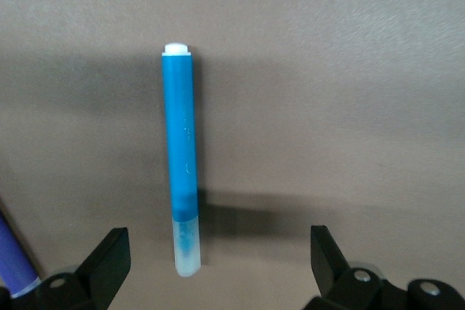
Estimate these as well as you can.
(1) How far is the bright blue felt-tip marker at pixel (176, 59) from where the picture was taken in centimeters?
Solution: 15.6 centimetres
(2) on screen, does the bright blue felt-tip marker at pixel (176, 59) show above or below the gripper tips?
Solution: Above
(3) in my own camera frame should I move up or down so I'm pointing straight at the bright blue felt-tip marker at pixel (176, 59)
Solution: Up
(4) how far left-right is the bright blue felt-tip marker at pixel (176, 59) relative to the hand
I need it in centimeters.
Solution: Left 2.2 centimetres
